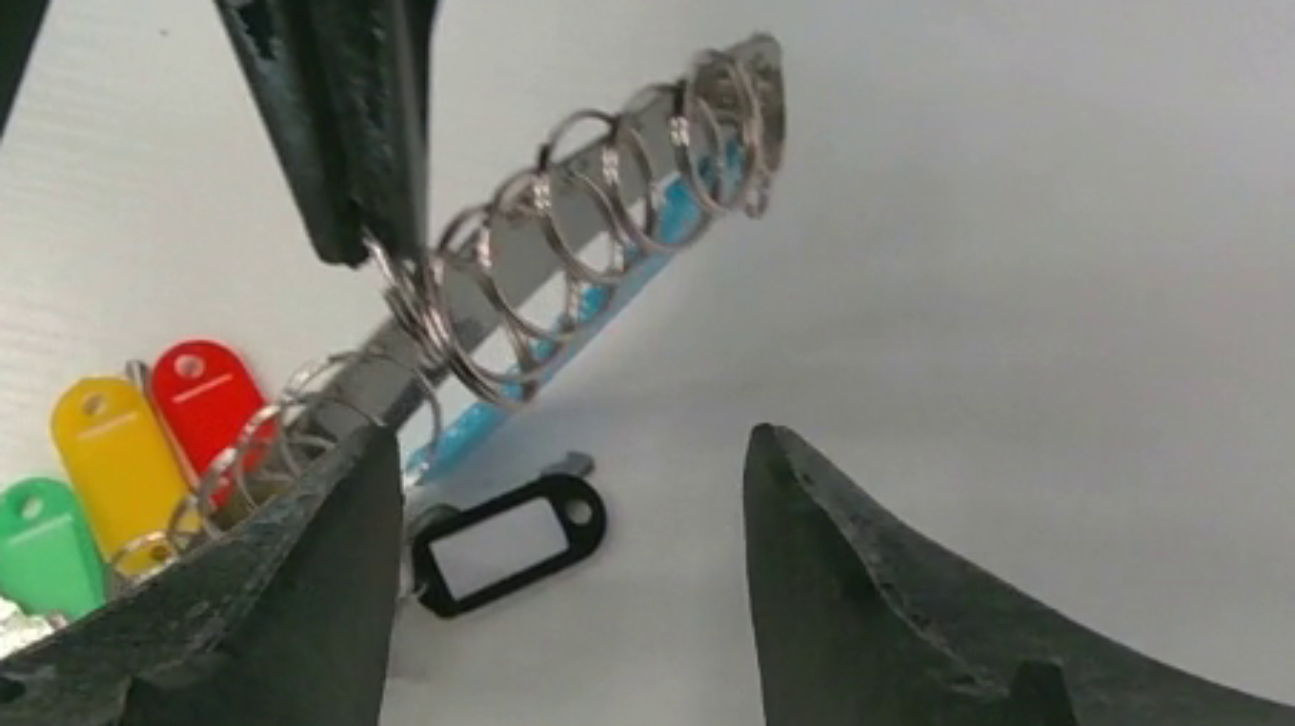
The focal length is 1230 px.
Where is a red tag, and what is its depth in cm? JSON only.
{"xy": [207, 395], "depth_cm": 28.7}
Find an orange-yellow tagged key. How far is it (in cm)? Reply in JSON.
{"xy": [107, 433], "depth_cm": 27.8}
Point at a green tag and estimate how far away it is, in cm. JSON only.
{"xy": [41, 541], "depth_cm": 27.0}
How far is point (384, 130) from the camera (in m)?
0.135
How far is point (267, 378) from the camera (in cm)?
29.5
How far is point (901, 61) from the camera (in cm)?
36.4
